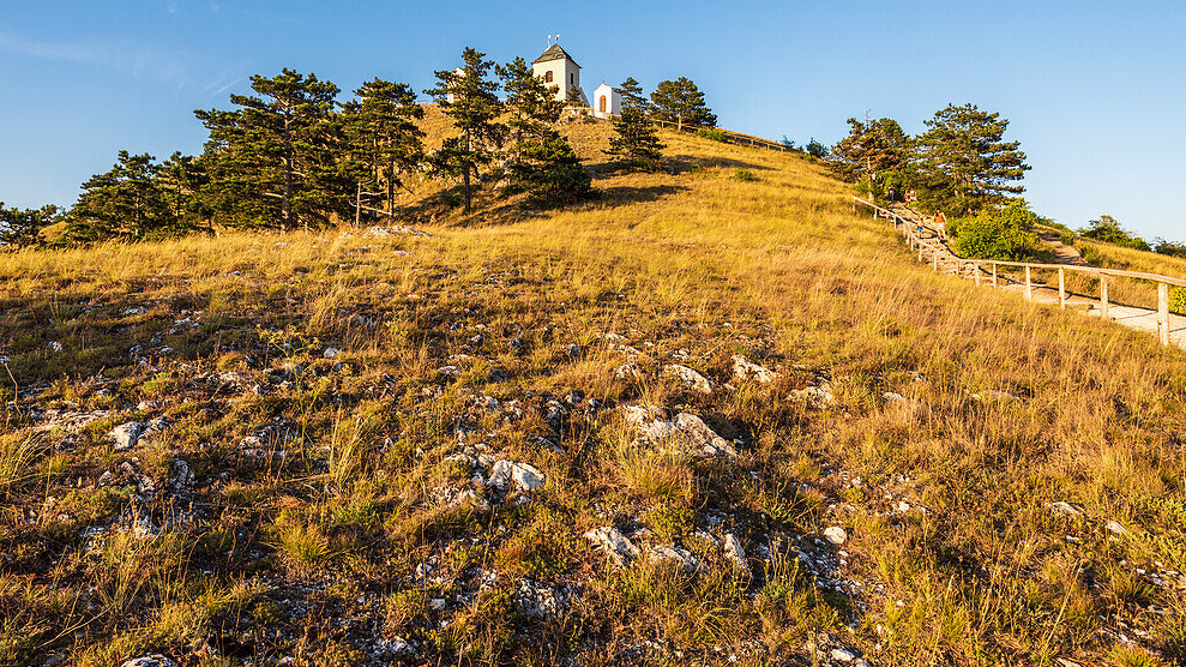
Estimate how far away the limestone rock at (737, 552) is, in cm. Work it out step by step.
Edges: (725, 533), (743, 571)
True size ~ 30.9 cm
Size in pixels = sqrt((743 - 725)**2 + (571 - 533)**2) = 42 px
Focal length ~ 500 px
Distance = focal length * true size / size in pixels = 500 * 30.9 / 42 = 367.9 cm
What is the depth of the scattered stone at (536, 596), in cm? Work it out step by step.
Edges: (517, 598), (557, 599)
True size ~ 25.6 cm
Size in pixels = sqrt((557 - 517)**2 + (599 - 598)**2) = 40 px
Distance = focal length * true size / size in pixels = 500 * 25.6 / 40 = 320.0 cm
